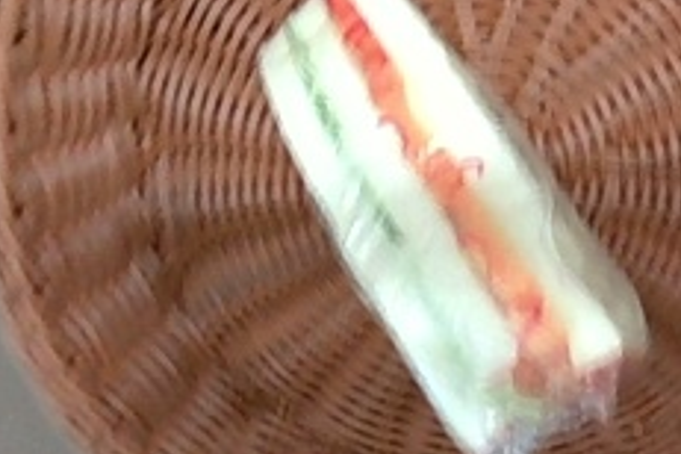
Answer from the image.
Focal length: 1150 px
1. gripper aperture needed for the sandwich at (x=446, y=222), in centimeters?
roughly 5.5 centimeters
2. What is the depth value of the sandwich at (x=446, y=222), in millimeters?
I'd estimate 281 millimeters.
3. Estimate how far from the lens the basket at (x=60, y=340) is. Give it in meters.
It's about 0.343 meters away.
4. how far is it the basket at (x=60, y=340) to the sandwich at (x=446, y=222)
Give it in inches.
approx 5.4 inches
